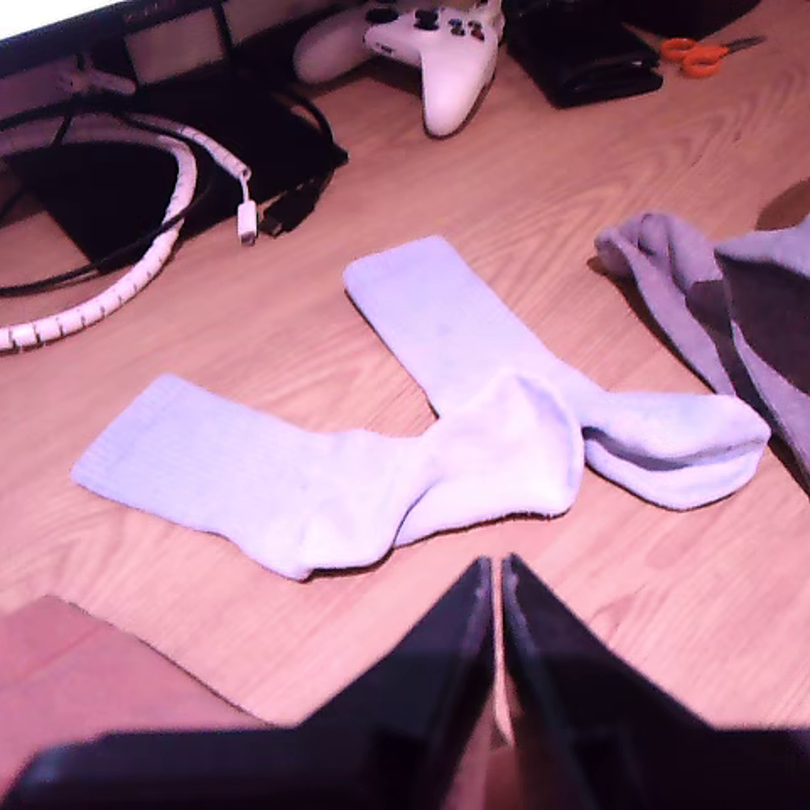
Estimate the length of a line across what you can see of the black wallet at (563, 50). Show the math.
Physical size ~ 9.3 cm
Edges: (516, 59), (637, 37)
Size in the image = sqrt((637 - 516)**2 + (59 - 37)**2) = 123 px
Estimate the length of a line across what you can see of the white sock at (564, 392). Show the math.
Physical size ~ 23.5 cm
Edges: (344, 273), (738, 487)
Size in the image = sqrt((738 - 344)**2 + (487 - 273)**2) = 448 px
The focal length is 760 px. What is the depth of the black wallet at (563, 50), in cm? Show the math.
Distance from the camera = focal length * physical size / size in the image = 760 * 9.3 / 123 = 57.5 cm
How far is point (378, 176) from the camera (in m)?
0.519
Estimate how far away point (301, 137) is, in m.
0.536
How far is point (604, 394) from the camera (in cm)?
37.6
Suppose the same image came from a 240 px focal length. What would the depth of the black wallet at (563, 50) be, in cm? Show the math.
Distance from the camera = focal length * physical size / size in the image = 240 * 9.3 / 123 = 18.1 cm
